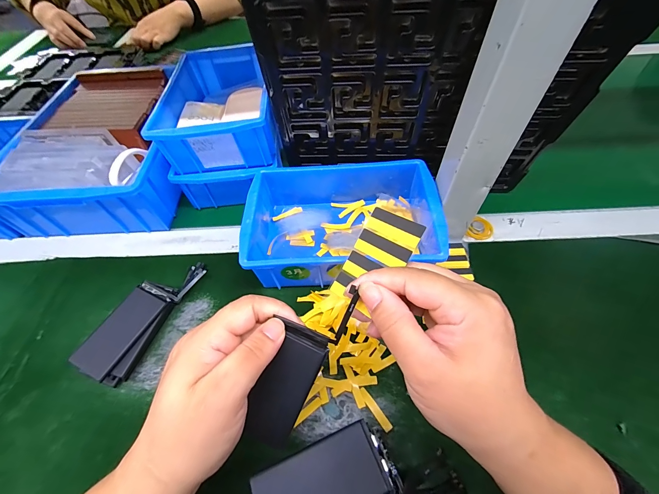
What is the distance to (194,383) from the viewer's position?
15.0 cm

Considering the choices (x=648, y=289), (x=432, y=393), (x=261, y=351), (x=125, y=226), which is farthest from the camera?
(x=125, y=226)

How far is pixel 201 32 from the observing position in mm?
764

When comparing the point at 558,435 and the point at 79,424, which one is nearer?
the point at 558,435

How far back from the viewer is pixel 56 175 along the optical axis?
1.109ft

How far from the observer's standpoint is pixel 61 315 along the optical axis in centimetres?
31.9

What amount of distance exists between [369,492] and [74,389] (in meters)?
0.282

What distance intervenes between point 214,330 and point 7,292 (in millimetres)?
355

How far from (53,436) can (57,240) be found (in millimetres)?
244

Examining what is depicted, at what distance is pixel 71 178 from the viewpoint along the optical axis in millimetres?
341

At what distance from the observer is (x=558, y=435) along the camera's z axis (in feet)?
0.482

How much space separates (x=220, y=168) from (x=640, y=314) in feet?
1.542

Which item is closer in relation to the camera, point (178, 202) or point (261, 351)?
point (261, 351)

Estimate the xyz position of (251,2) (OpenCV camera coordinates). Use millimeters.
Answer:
(-54, -169, 203)

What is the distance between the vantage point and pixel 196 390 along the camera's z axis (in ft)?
0.483

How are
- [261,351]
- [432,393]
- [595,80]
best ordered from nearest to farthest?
[432,393], [261,351], [595,80]

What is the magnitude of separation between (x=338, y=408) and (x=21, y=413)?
289 millimetres

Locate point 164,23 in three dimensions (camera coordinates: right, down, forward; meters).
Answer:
(-0.398, -0.539, 0.707)

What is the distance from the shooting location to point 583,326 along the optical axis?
0.287 m

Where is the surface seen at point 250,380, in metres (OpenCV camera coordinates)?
(-0.043, 0.073, 0.160)

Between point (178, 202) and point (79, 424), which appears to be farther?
point (178, 202)

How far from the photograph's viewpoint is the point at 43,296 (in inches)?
13.15

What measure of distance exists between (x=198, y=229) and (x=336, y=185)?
0.617ft
